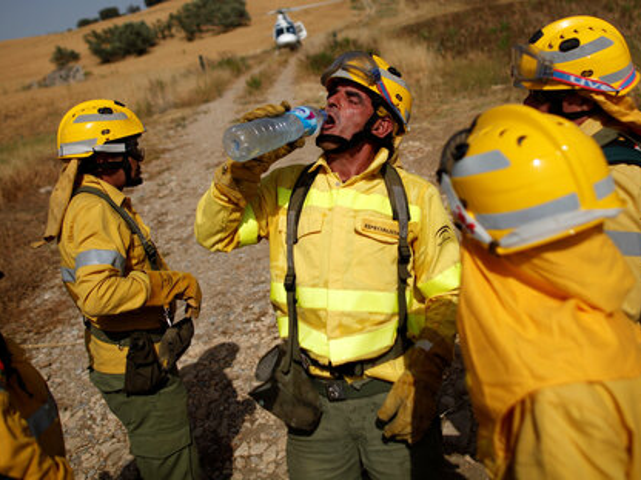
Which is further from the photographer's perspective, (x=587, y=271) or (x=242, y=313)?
(x=242, y=313)

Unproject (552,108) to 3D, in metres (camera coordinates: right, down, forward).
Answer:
(1.14, -0.64, 2.23)

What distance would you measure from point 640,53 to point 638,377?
9.59 meters

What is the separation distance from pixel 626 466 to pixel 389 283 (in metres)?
1.10

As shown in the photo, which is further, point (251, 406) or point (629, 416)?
point (251, 406)

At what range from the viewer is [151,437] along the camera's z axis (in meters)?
2.84

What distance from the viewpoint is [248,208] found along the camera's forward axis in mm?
2281

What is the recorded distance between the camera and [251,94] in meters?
19.0

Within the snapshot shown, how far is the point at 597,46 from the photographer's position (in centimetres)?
211

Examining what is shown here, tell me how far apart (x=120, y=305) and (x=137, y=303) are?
0.09 metres

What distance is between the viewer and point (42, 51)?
62.2 metres

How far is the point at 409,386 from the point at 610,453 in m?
0.91

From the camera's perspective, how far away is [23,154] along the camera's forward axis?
44.7 ft

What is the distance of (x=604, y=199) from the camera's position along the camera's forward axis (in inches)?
48.4

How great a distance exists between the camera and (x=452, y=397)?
143 inches

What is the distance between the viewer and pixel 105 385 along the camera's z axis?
283 cm

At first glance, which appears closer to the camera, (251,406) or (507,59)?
(251,406)

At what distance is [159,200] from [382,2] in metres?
39.3

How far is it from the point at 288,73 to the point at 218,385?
20.3 meters

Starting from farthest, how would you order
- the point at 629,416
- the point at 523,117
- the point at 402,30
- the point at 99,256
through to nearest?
the point at 402,30, the point at 99,256, the point at 523,117, the point at 629,416

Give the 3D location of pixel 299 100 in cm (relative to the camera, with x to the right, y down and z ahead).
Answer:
(-62, -442, 1502)

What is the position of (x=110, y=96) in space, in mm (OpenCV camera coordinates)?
(-9174, -6338, 21507)

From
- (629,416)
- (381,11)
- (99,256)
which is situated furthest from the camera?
(381,11)
